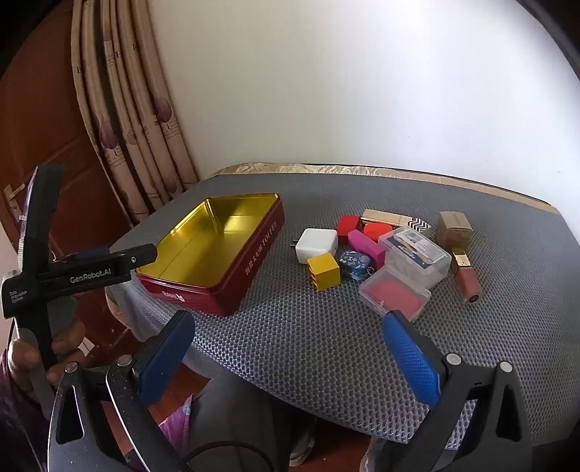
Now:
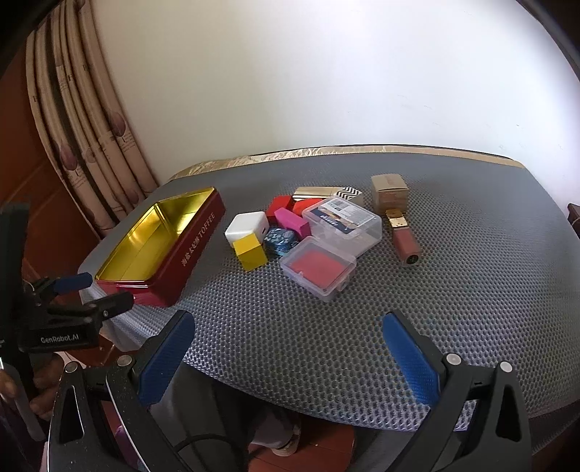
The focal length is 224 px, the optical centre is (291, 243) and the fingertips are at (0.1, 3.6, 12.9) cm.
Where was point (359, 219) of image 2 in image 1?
[433, 255]
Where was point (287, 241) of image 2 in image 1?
[364, 266]
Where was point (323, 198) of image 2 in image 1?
[393, 226]
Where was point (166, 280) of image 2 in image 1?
[229, 289]
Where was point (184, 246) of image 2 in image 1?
[249, 253]
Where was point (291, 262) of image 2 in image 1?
[369, 289]
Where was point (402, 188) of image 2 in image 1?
[468, 229]
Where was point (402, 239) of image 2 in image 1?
[466, 279]
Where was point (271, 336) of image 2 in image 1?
[344, 360]
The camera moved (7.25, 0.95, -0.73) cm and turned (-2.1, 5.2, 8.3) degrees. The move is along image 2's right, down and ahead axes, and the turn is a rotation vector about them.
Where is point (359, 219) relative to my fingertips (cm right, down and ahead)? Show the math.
Match in image 1: (433, 255)
Lens distortion: too large to triangulate
Depth by eye ≈ 26.0 cm
Right of the camera ≈ 8.2 cm
Down from the camera ≈ -2.9 cm
From the fingertips = (right, down, depth) − fingertips = (8.2, -2.9, 26.0) − (0.1, 3.6, 12.9) = (8.1, -6.5, 13.1) cm
Between the fingers? no
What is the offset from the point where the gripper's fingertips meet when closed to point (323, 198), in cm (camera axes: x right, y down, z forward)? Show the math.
Match in image 1: (393, 226)
Lens distortion: too large to triangulate
Depth by eye ≈ 33.8 cm
Right of the camera = (x − centre x) × depth ÷ focal length = (323 − 291) × 33.8 ÷ 224 = 4.8 cm
Down from the camera = (y − centre y) × depth ÷ focal length = (198 − 243) × 33.8 ÷ 224 = -6.8 cm
From the fingertips = (right, down, depth) − fingertips = (4.8, -6.8, 33.8) − (0.1, 3.6, 12.9) = (4.7, -10.4, 20.9) cm
Between the fingers? no
